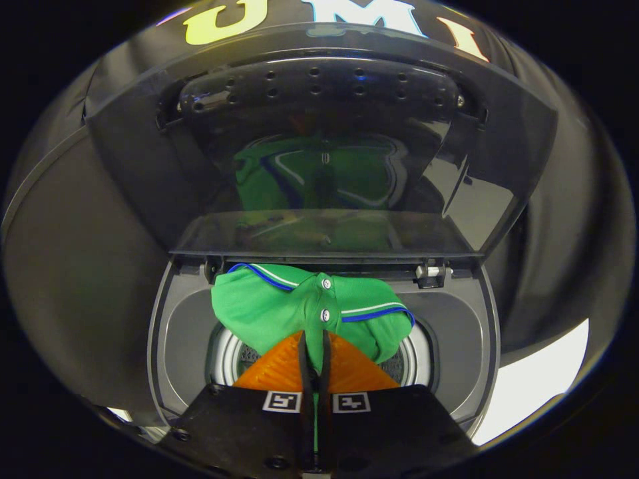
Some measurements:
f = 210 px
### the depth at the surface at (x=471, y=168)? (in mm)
115 mm.

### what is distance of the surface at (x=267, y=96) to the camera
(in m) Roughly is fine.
0.09 m.

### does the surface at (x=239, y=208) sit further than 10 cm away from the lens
Yes.

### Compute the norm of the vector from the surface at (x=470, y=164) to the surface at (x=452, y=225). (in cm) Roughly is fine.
7 cm.

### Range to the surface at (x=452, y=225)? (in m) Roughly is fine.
0.17 m.

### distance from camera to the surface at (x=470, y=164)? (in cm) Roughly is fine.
11 cm.

